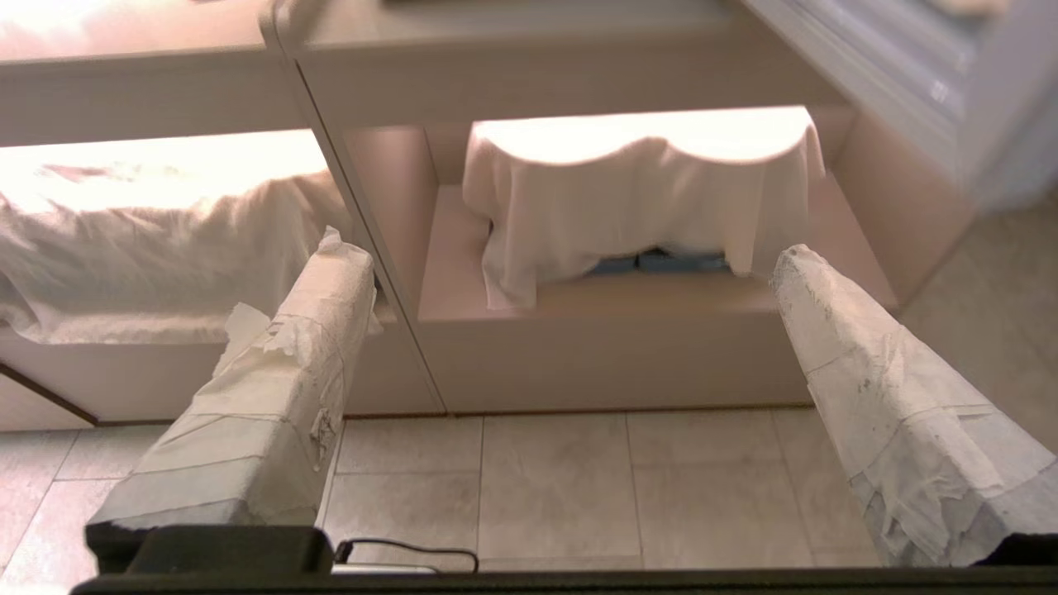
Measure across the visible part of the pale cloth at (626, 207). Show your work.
Physical size ~ 53.0 cm
Edges: (482, 215), (806, 198)
Size in the image = sqrt((806 - 482)**2 + (215 - 198)**2) = 324 px
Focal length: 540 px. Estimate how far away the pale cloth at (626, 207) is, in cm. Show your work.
Distance from the camera = focal length * physical size / size in the image = 540 * 53.0 / 324 = 88.3 cm
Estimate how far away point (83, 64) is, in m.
0.534
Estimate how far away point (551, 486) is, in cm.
116.4
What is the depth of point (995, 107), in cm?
29.3
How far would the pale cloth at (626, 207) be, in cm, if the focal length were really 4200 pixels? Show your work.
Distance from the camera = focal length * physical size / size in the image = 4200 * 53.0 / 324 = 687.0 cm
